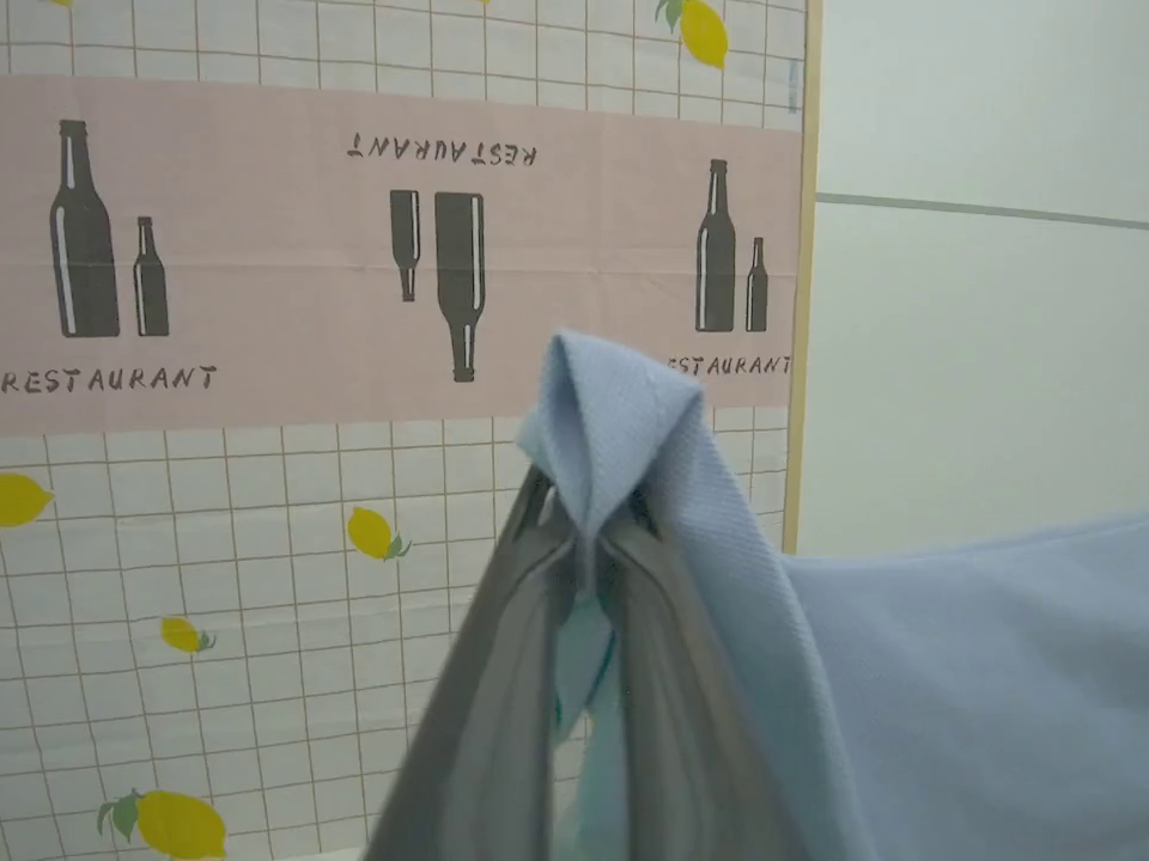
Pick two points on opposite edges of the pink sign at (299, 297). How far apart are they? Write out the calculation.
True size ≈ 29.5 cm
Opposite edges: (299, 91), (299, 422)
Apparent size = 422 − 91 = 331 px
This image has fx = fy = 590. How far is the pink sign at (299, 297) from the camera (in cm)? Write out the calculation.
Depth = focal length × true size ÷ apparent size = 590 × 29.5 ÷ 331 = 52.6 cm
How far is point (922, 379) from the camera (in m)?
0.92
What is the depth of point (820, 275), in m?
0.85
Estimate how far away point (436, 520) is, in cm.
59.1
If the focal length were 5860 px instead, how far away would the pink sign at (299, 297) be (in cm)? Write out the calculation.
Depth = focal length × true size ÷ apparent size = 5860 × 29.5 ÷ 331 = 522.3 cm
